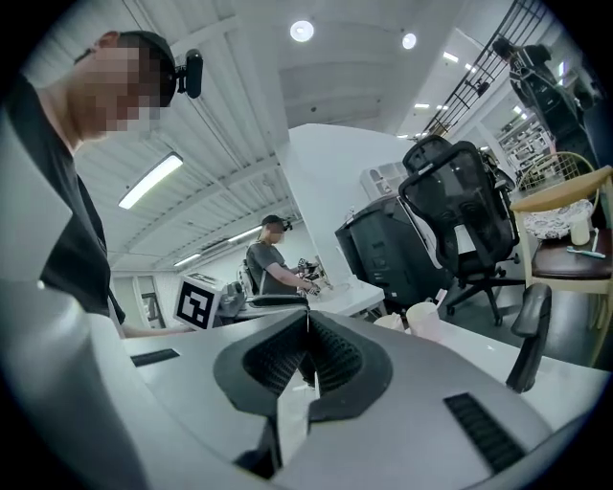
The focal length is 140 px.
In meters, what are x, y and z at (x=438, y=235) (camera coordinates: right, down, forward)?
(0.853, -0.029, 0.752)

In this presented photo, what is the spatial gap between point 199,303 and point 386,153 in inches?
143.99

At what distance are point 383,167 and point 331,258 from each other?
85.02 inches

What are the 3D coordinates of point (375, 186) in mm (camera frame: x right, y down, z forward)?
(1204, -949, 2303)

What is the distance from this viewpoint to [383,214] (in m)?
1.092

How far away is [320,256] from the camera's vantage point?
1.547 m

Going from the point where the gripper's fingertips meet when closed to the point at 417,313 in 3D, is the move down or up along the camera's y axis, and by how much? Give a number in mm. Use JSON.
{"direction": "down", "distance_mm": 140}

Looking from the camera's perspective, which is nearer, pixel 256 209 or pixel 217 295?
pixel 217 295

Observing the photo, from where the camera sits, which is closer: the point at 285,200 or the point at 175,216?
the point at 175,216

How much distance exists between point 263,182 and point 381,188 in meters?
2.266

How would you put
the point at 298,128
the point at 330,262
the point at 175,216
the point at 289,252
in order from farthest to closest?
the point at 289,252 → the point at 298,128 → the point at 175,216 → the point at 330,262

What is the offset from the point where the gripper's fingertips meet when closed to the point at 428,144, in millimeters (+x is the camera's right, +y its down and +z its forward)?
(655, -562, 444)

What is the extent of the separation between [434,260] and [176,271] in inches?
258.90

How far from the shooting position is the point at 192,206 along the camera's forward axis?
84.48 inches

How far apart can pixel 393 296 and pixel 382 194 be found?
71.20 inches

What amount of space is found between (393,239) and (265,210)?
345.2cm

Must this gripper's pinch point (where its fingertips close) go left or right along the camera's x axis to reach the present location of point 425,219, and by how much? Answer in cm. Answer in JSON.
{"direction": "right", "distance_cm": 77.5}

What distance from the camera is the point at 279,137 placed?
1650 mm

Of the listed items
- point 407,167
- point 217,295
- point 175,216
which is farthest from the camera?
point 175,216

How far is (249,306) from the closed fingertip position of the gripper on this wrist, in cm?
13.3

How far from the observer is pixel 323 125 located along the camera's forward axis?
284.2 cm

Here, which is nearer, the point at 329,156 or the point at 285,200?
the point at 329,156

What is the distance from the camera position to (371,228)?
3.912ft

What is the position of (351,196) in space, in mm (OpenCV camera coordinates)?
(813, -791, 2490)

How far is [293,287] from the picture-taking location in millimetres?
1168

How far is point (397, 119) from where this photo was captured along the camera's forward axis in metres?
4.511

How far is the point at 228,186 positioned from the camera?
2153 millimetres
